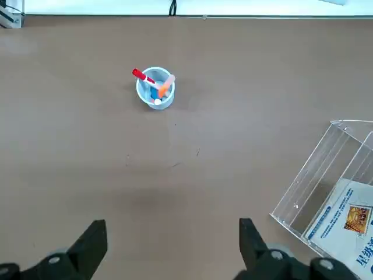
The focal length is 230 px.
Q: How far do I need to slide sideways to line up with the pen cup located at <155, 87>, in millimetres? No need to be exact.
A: left 72 mm
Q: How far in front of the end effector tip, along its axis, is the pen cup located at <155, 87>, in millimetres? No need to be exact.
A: 417 mm
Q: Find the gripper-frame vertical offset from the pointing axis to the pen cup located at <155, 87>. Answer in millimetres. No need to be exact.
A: up 139 mm
